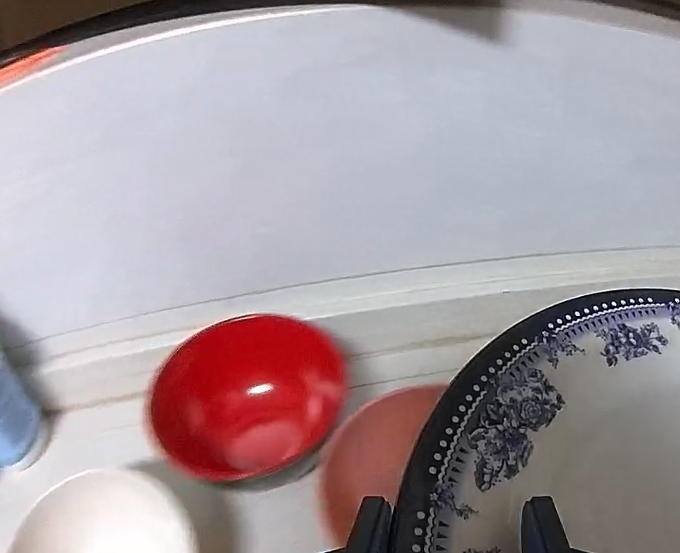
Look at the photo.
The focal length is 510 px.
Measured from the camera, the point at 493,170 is 31.7 cm away.
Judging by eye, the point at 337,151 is 29.9 cm from the camera.
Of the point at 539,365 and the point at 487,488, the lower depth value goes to the point at 487,488.
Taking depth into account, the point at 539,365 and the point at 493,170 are 20.3 cm apart.
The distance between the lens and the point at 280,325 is 32.1 cm.
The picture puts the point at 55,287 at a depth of 32.1 cm.
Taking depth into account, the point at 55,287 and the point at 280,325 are 16.8 cm apart.
